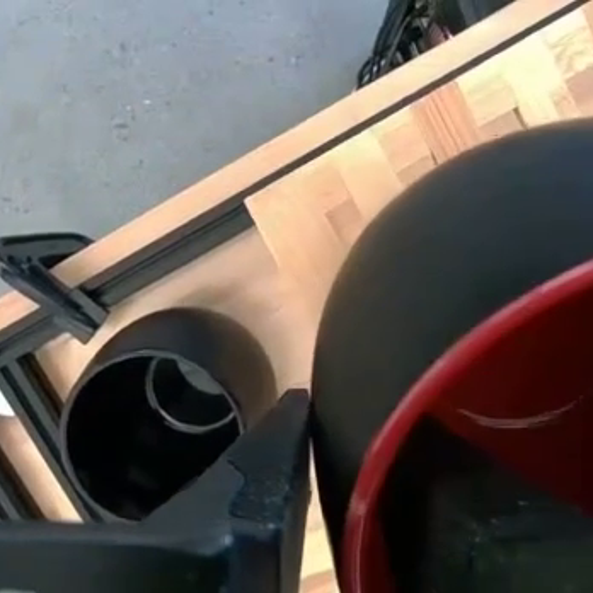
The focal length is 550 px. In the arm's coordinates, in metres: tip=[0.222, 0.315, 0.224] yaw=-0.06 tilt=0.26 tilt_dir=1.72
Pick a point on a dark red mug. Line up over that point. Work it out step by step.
Dark red mug: at (535, 224)
Where the gripper would land: (335, 409)
Offset right in the picture ≈ 0.025 m
Offset up in the picture ≈ 0.035 m
Picture right, in the arm's axes = (cos(yaw), sin(yaw)) = (cos(-0.06), sin(-0.06)) = (0.998, -0.060)
Picture up, in the arm's axes = (-sin(yaw), cos(yaw)) = (0.060, 0.998)
Move = offset right · picture right + offset up · picture up = 0.025 · (0.998, -0.060) + 0.035 · (0.060, 0.998) = (0.027, 0.033) m
Goal = tip + move = (0.222, 0.315) + (0.027, 0.033) = (0.249, 0.348) m
Length of the move = √(0.027² + 0.033²) = 0.043 m
Lined up before moving (within 0.02 m)? 0.043 ≥ 0.02, so no
